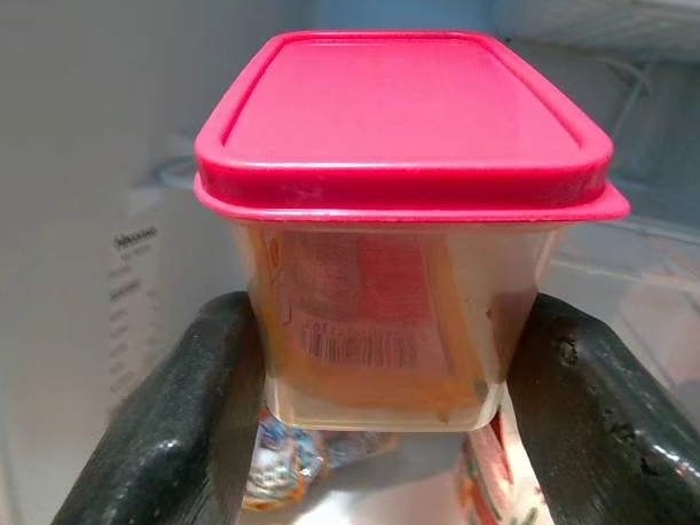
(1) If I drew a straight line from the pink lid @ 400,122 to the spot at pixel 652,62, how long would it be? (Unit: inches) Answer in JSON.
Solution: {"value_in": 15.0}
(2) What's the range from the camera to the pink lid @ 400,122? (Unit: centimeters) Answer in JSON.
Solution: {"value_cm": 7.6}
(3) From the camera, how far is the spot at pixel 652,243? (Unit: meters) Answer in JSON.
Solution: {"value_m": 0.270}
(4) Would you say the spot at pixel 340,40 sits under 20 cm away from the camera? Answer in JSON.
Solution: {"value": true}
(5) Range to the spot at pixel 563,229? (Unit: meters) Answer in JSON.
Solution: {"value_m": 0.067}
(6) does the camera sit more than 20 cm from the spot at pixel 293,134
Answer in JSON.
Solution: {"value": false}
